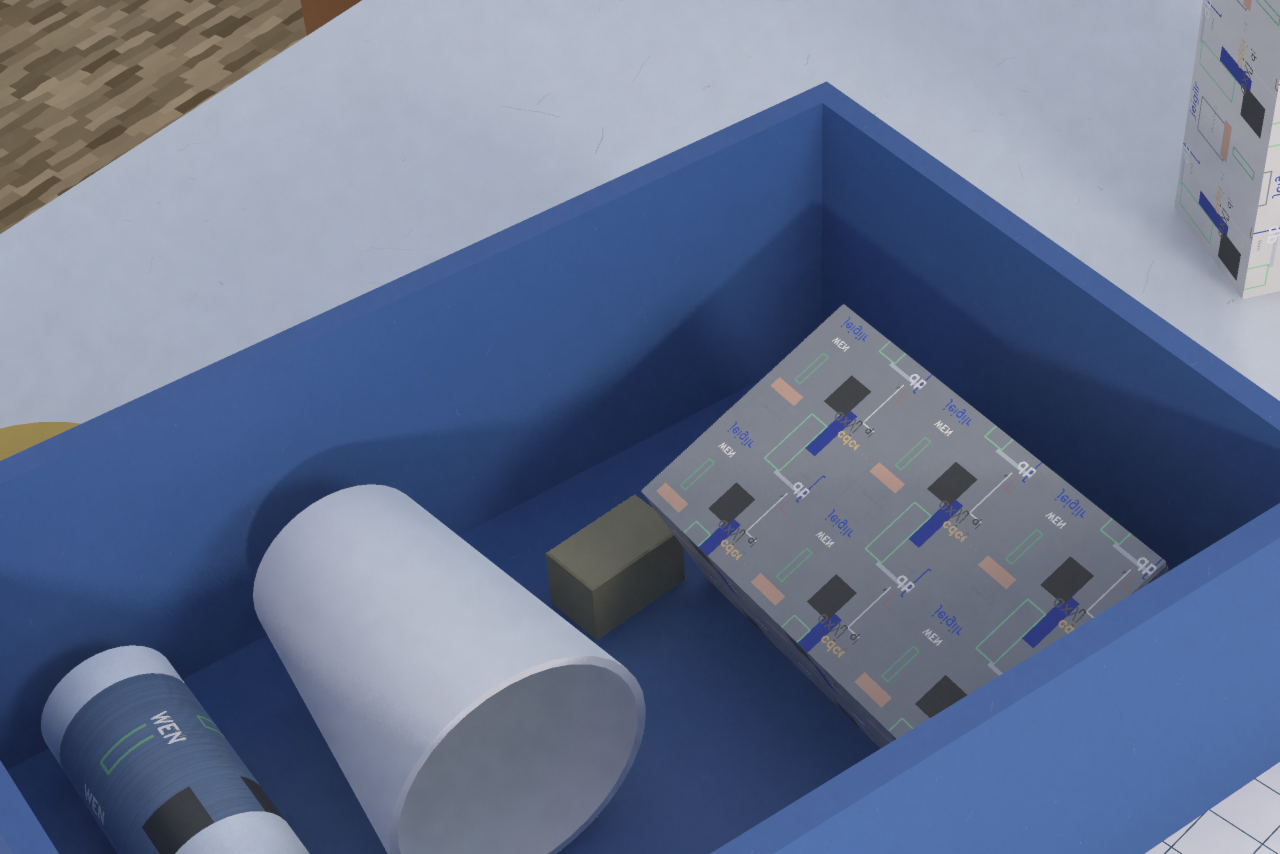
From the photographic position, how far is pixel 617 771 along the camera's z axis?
0.707 metres

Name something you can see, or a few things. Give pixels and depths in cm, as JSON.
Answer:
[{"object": "cup", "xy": [425, 659], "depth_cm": 65.8}, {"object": "block", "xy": [614, 567], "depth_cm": 76.4}]

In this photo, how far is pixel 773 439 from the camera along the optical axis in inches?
28.92

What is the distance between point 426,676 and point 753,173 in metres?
0.244

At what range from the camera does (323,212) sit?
0.971 meters

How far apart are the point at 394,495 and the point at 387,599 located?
5.9 cm

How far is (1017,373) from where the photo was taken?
772 millimetres

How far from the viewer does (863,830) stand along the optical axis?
0.585 meters

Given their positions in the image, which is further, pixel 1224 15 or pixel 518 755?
pixel 1224 15

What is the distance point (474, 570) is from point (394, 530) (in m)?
0.032

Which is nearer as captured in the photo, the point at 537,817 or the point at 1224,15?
the point at 537,817

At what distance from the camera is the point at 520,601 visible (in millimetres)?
683

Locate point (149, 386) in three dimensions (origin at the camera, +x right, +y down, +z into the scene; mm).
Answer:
(-196, -16, 892)

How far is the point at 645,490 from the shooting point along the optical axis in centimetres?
74.3

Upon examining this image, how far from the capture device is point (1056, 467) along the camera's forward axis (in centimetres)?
77.7

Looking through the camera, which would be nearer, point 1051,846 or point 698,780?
point 1051,846

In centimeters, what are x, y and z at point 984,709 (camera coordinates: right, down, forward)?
(9.2, 7.5, 59.4)

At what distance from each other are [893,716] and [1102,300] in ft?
0.505
